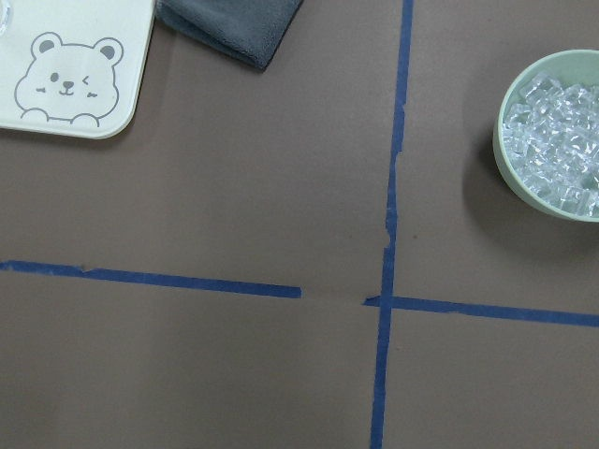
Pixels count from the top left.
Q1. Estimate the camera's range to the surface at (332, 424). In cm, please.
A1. 35.2 cm.

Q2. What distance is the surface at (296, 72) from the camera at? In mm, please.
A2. 402 mm.

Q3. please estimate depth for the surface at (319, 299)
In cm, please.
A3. 36.8 cm.

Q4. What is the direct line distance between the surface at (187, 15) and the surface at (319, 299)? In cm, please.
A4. 28.4 cm.

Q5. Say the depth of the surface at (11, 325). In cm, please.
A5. 37.7 cm.

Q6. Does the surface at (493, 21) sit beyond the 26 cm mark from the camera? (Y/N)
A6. Y.

